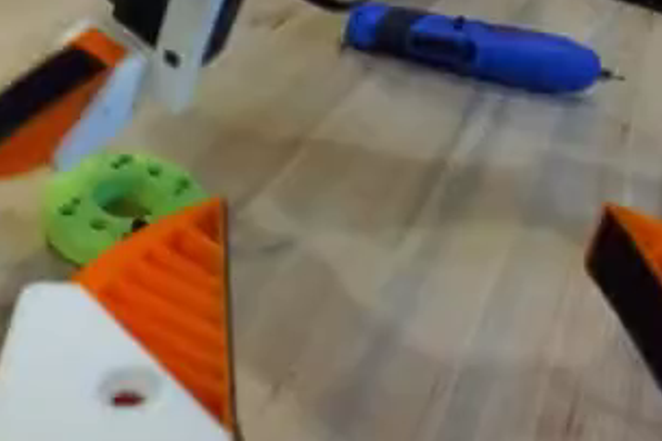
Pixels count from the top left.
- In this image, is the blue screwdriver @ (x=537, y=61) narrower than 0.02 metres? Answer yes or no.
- No.
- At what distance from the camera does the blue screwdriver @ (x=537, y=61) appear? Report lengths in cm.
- 62.5 centimetres.
